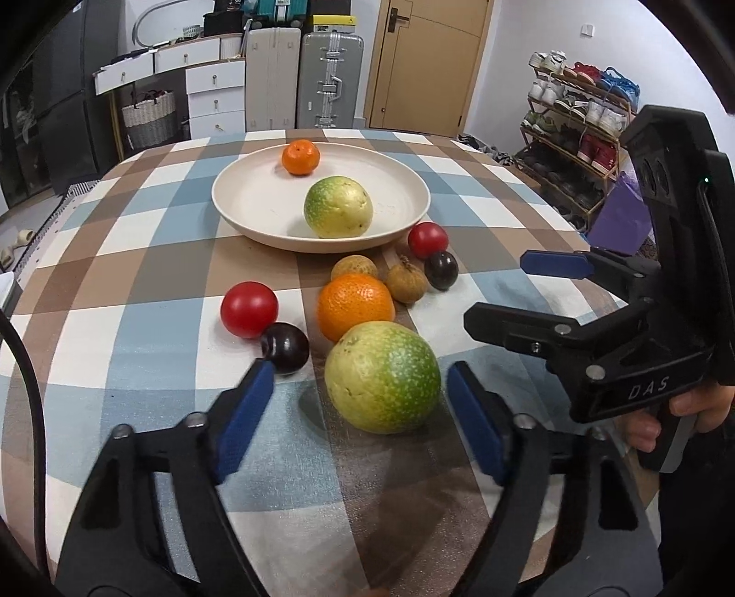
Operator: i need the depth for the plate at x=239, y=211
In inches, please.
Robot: approx. 10.3 in
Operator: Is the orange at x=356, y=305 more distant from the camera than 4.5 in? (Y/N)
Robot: Y
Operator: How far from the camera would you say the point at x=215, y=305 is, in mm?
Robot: approx. 186 mm
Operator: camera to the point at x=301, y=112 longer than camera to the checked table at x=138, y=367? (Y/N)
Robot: Y
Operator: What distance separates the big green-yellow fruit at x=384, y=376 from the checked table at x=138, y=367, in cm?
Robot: approx. 15.8 cm
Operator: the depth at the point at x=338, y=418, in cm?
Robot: approx. 14.4 cm
